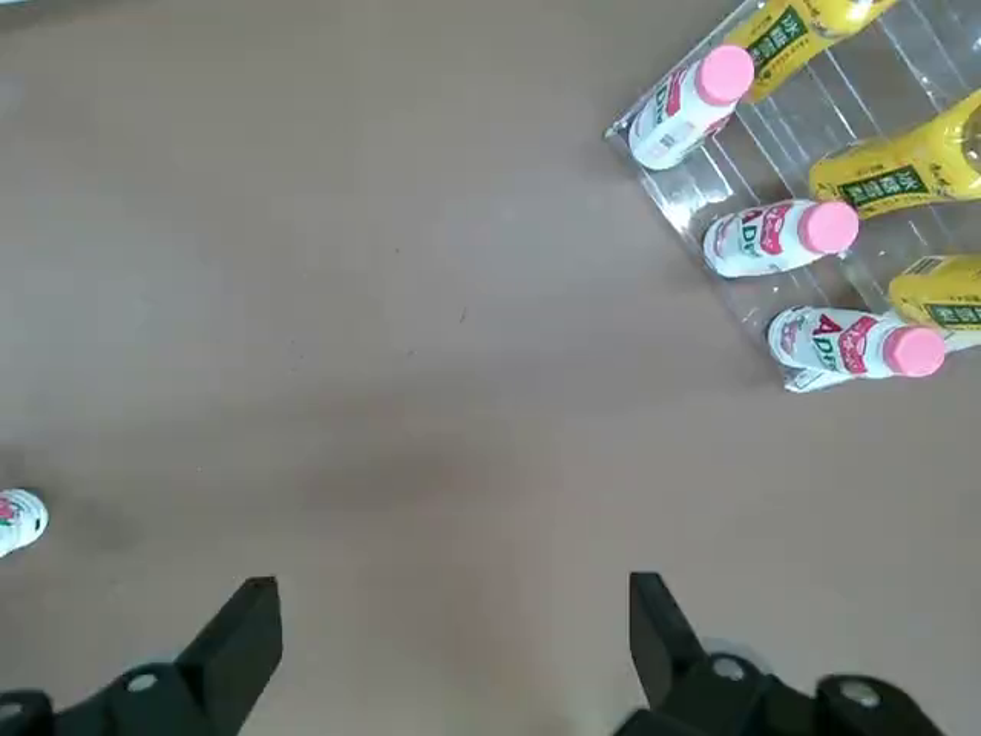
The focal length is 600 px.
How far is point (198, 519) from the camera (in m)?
0.681
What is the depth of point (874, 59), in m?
0.527
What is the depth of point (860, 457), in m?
0.667
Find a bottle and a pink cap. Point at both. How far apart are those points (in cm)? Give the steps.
Bottle: at (693, 103), depth ≈ 45.5 cm
Pink cap: at (727, 72), depth ≈ 43.0 cm
Difference across the image ≈ 2.0 cm
Depth difference = 45.5 − 43.0 = 2.5 cm
Distance = √(difference across the image² + depth difference²) = √(2.0² + 2.5²) = 3.2 cm
